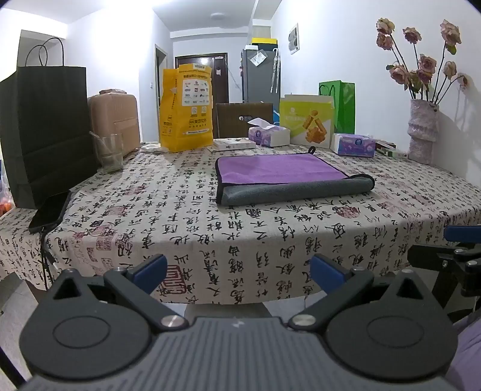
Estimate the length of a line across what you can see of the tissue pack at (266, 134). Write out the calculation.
Physical size ≈ 15.5 cm
Endpoints: (250, 128), (289, 143)
Size in pixels = √((289 − 250)² + (143 − 128)²) = 42 px
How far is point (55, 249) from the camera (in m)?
0.25
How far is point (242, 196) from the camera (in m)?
0.34
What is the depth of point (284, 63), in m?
2.65
